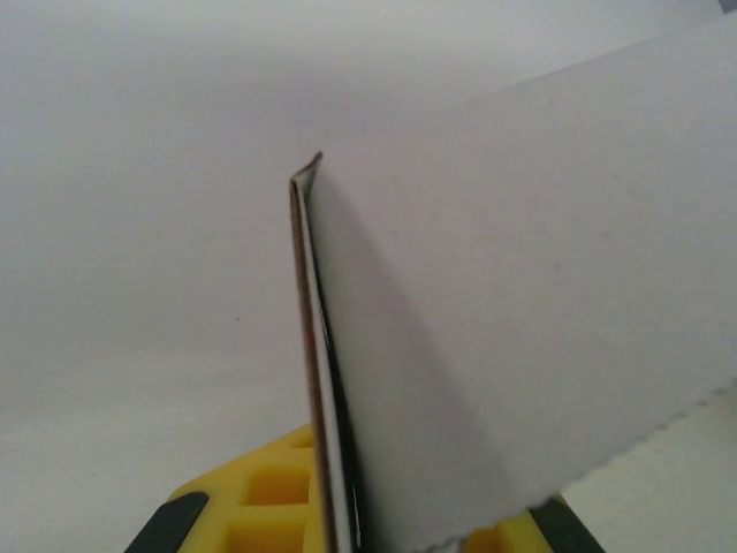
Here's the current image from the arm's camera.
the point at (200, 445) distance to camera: 7.9 in
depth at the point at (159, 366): 8.0 in
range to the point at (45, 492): 6.8 in
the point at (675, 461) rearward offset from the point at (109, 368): 4.5 in
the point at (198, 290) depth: 8.7 in
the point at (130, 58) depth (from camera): 9.4 in
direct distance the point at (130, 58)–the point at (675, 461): 16.7 in
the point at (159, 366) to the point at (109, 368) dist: 0.8 in
